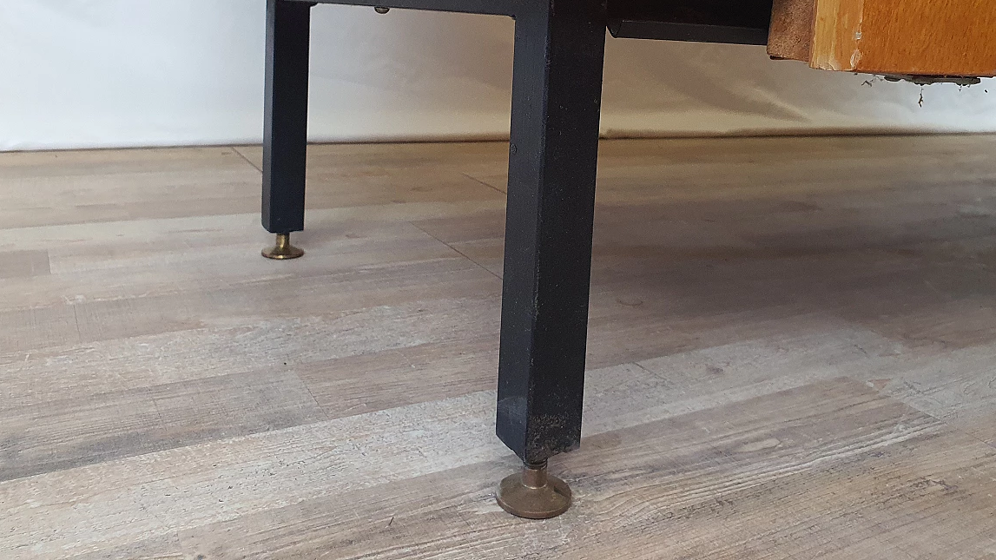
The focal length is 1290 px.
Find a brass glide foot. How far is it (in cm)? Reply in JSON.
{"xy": [534, 493], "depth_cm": 56.0}
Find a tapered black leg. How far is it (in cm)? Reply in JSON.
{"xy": [550, 200], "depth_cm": 53.7}
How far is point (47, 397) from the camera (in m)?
0.64
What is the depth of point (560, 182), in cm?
54.0
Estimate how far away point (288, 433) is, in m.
0.61
